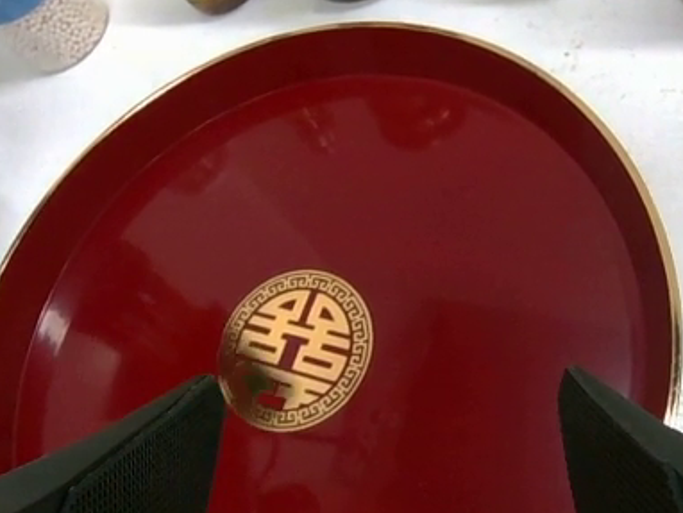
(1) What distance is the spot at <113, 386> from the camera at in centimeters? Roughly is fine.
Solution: 32 cm.
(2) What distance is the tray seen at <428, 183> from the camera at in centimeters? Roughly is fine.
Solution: 31 cm.
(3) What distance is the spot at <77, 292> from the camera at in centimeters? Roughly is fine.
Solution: 36 cm.
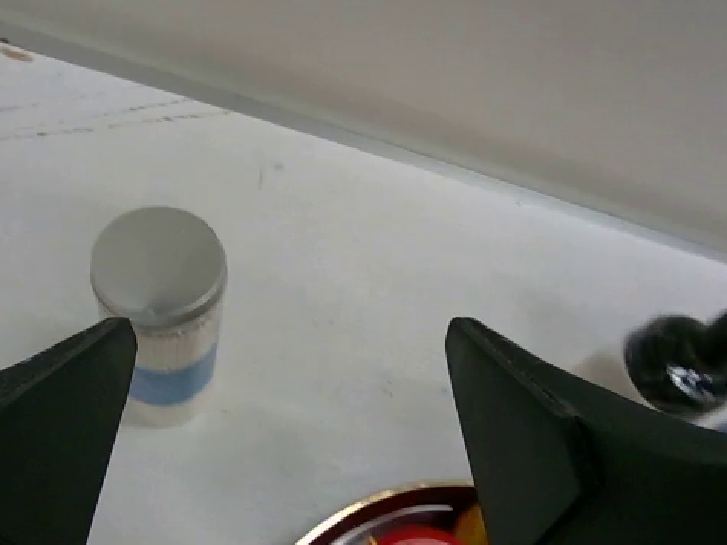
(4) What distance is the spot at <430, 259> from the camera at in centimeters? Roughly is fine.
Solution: 48 cm.
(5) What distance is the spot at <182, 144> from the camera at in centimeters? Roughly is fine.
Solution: 48 cm.
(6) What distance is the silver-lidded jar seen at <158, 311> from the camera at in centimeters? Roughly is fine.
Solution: 24 cm.
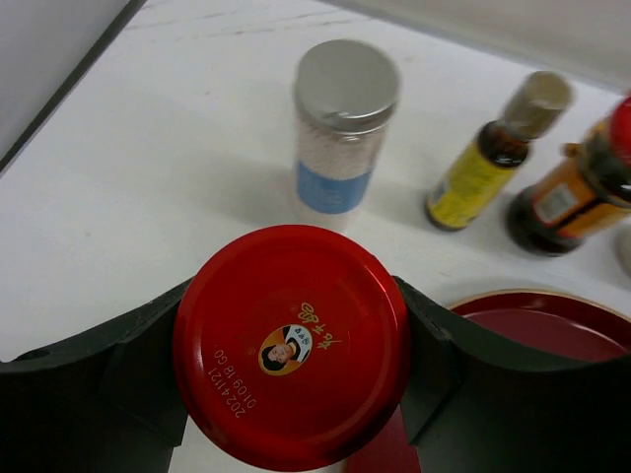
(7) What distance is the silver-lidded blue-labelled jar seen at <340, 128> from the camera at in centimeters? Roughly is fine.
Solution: 21 cm.
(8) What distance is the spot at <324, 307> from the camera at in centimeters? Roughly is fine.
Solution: 11 cm.
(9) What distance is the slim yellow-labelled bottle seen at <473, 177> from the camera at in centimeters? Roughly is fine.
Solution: 27 cm.
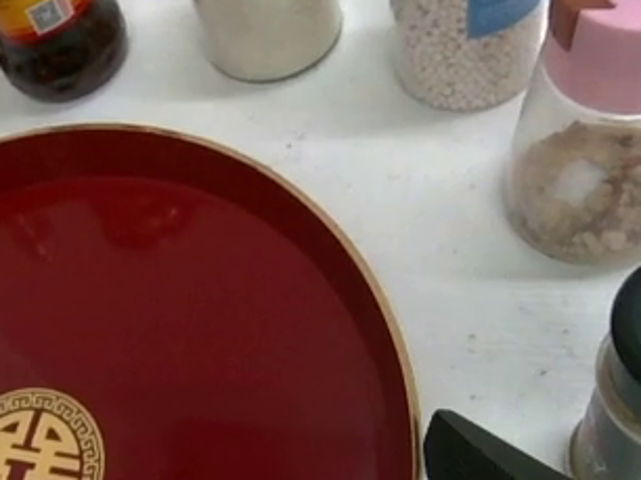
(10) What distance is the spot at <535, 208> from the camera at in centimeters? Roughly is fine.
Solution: 31 cm.
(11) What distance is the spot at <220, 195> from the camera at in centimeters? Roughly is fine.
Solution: 35 cm.
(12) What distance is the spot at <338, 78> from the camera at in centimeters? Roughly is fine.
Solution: 39 cm.
